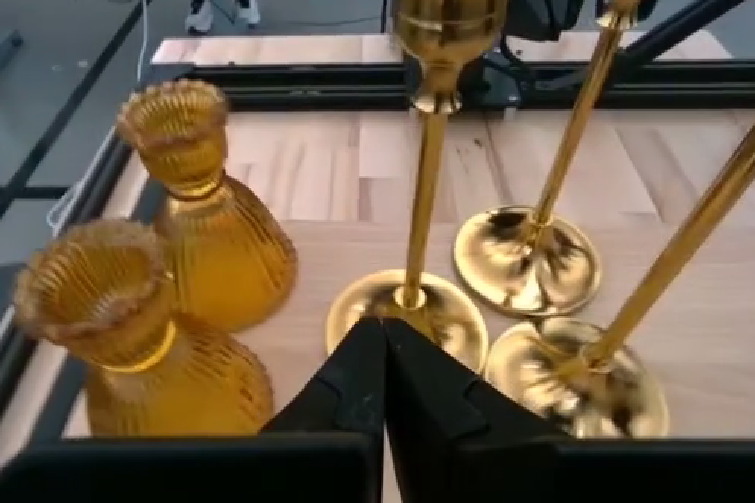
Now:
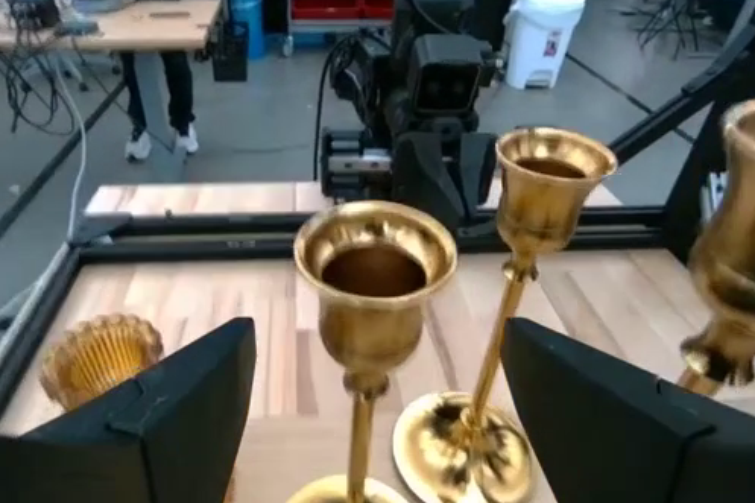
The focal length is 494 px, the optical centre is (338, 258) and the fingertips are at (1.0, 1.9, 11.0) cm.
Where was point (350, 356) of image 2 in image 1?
[425, 34]
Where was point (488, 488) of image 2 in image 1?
[549, 286]
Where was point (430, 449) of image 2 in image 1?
[493, 252]
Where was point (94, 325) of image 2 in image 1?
[162, 89]
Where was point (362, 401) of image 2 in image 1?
[431, 113]
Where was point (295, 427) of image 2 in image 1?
[355, 229]
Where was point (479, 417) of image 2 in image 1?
[546, 216]
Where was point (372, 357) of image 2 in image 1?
[452, 37]
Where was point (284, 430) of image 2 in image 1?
[344, 231]
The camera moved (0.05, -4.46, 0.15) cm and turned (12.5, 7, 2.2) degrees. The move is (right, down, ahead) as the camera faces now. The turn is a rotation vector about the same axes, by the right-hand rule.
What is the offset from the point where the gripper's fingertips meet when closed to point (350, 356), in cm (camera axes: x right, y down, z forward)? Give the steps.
Match in image 1: (425, 34)
Lens distortion: small
Corrected for the turn = (425, 34) rotated by (-12.5, -7, -2.2) degrees = (354, 154)
Disparity in y = 154 - 356 = -202 px
Pixels from centre = 154 - 258 = -104 px
Depth = (focal length * move down - pixels from centre * move ahead) / disparity = (494 * (-4.46) - (-104) * 0.15) / (-202) = (-2203.24 - (-15.6)) / (-202) = -2187.64 / (-202) = 10.8 cm
Right of the camera = (x - centre x) * depth / focal length = (350 - 338) * 10.8 / 494 = 0.3 cm
Down from the camera = (y - centre y) * depth / focal length = (356 - 258) * 10.8 / 494 = 2.1 cm
From the fingertips = (right, down, depth) - fingertips = (0.3, 2.1, 10.8) - (1.0, 1.9, 11.0) = (-0.7, 0.2, -0.2) cm
Between the fingers? yes
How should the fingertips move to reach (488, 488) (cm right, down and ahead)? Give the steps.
Match in image 1: (549, 286)
Lens distortion: small
Corrected for the turn = (549, 286) rotated by (-12.5, -7, -2.2) degrees = (490, 387)
Disparity in y = 387 - 488 = -101 px
Pixels from centre = 387 - 258 = 129 px
Depth = (focal length * move down - pixels from centre * move ahead) / disparity = (494 * (-4.46) - 129 * 0.15) / (-101) = (-2203.24 - 19.35) / (-101) = -2222.59 / (-101) = 22.0 cm
Right of the camera = (x - centre x) * depth / focal length = (488 - 338) * 22.0 / 494 = 6.7 cm
Down from the camera = (y - centre y) * depth / focal length = (488 - 258) * 22.0 / 494 = 10.2 cm
From the fingertips = (right, down, depth) - fingertips = (6.7, 10.2, 22.0) - (1.0, 1.9, 11.0) = (5.7, 8.3, 11.0) cm
Between the fingers? no
